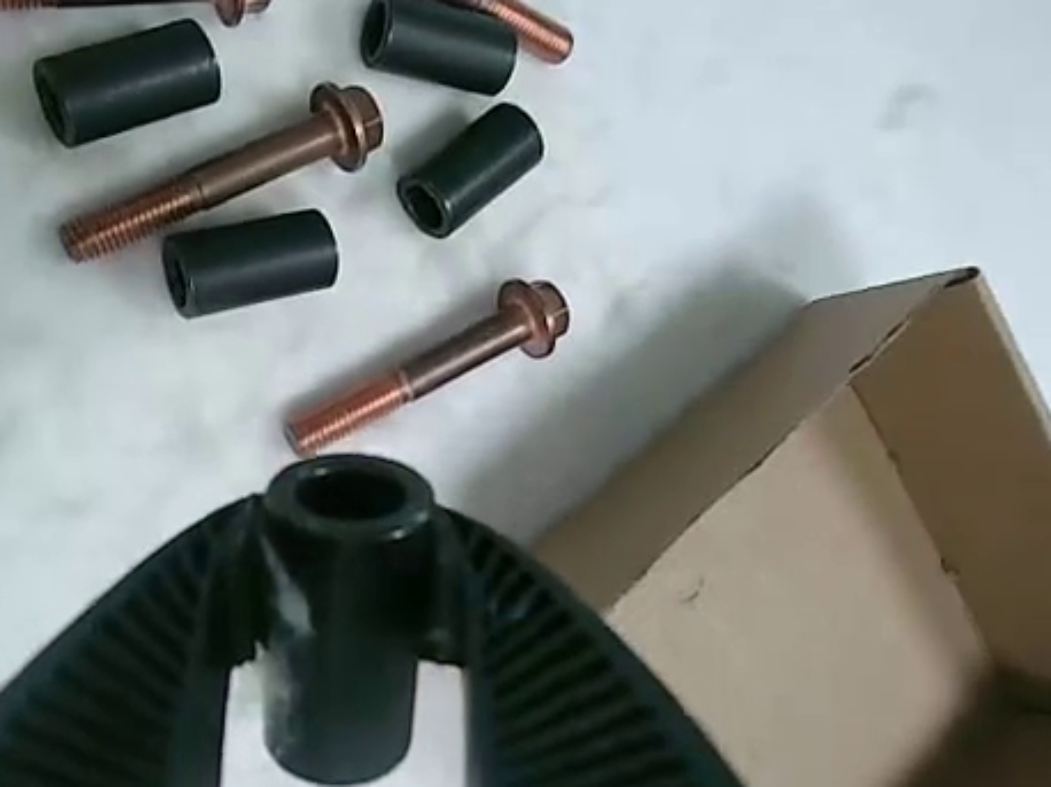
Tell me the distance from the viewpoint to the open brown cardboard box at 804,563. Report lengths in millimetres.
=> 295 mm
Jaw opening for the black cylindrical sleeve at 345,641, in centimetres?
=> 1.9 cm
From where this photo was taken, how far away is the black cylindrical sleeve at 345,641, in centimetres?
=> 12.0 cm
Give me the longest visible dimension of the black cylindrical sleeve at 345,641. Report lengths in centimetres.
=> 4.1 cm
